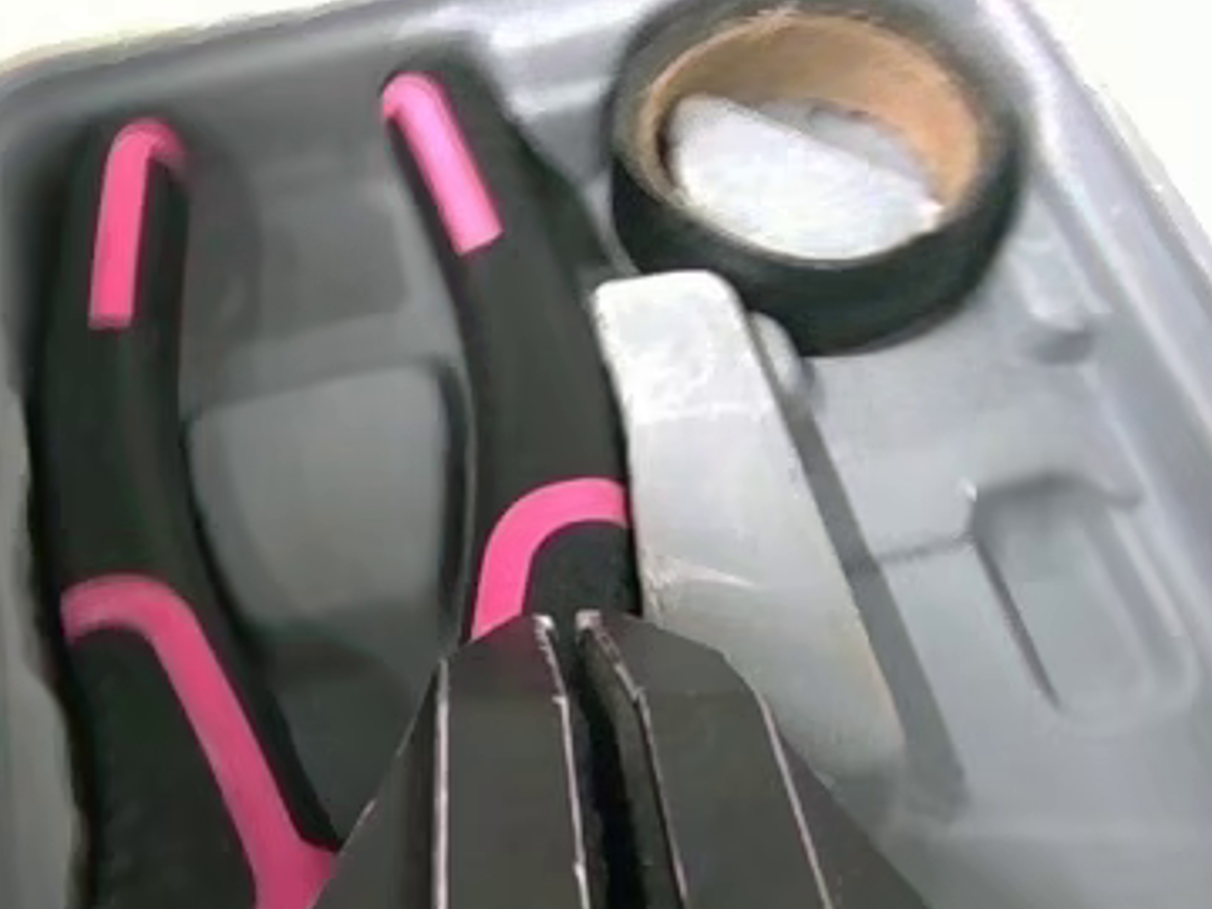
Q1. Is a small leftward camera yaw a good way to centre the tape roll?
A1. no

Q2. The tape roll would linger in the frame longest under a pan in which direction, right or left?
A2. right

